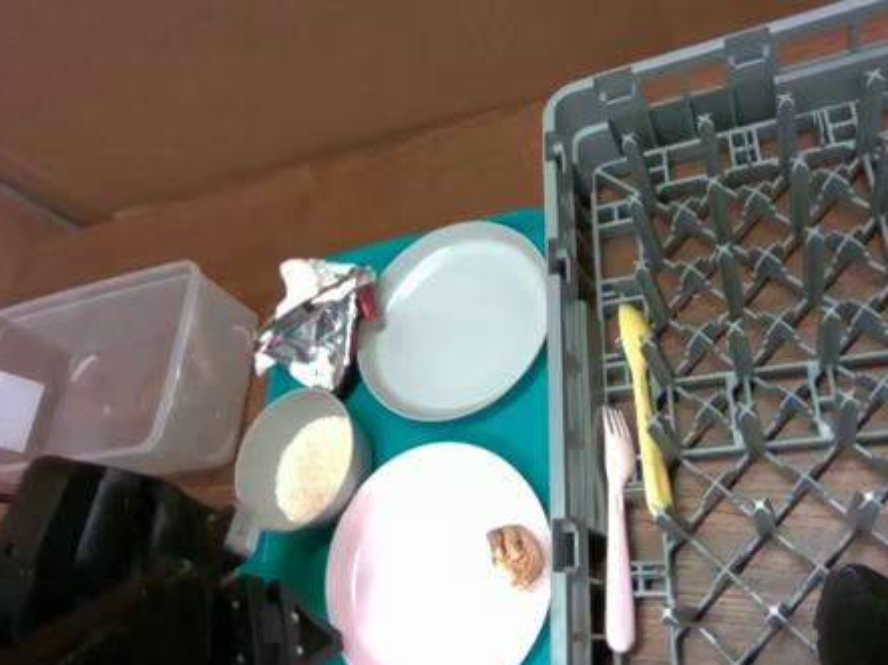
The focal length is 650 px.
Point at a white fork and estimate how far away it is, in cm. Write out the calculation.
Pixel: (619, 445)
Endpoints: (618, 410), (618, 651)
Span in the image = 651 - 410 = 241 px
True span ~ 15.5 cm
Distance = focal length * true span / span in the image = 650 * 15.5 / 241 = 41.8 cm
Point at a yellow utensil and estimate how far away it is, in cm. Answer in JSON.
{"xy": [631, 320], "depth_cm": 46.8}
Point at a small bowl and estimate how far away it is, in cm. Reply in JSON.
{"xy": [306, 404], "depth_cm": 56.4}
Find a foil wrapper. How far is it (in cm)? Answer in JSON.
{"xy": [306, 340], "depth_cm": 58.7}
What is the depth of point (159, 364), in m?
0.71
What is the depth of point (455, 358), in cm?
55.9
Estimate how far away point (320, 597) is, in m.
0.52
